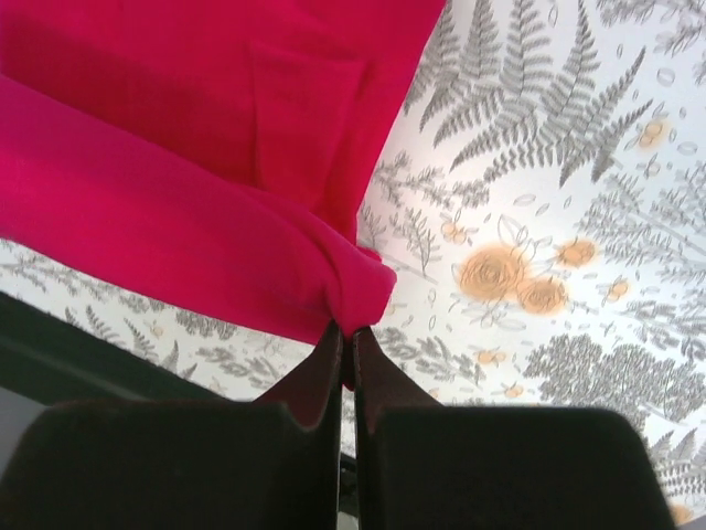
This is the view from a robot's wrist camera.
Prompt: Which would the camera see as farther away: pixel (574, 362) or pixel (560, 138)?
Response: pixel (574, 362)

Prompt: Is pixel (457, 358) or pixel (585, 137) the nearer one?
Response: pixel (585, 137)

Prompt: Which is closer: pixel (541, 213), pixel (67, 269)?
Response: pixel (541, 213)

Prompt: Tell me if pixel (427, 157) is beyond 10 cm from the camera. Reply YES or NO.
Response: YES

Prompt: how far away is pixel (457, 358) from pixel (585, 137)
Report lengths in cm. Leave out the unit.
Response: 18.2

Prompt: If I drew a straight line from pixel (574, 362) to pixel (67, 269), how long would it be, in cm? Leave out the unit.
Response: 39.3

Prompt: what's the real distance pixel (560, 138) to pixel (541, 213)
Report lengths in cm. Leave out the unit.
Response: 4.7

